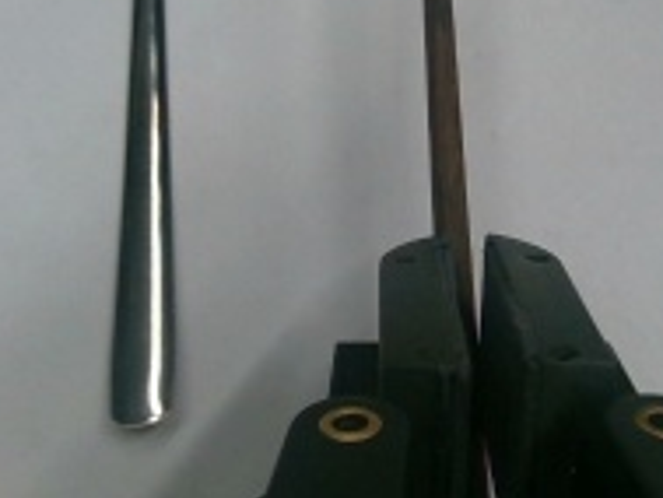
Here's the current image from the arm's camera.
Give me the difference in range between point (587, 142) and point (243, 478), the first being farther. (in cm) 3.4 centimetres
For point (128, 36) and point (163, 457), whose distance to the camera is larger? point (128, 36)
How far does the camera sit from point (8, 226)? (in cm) 14.2 centimetres
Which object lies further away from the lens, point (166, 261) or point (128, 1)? point (128, 1)
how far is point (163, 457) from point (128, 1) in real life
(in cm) 9.9 centimetres
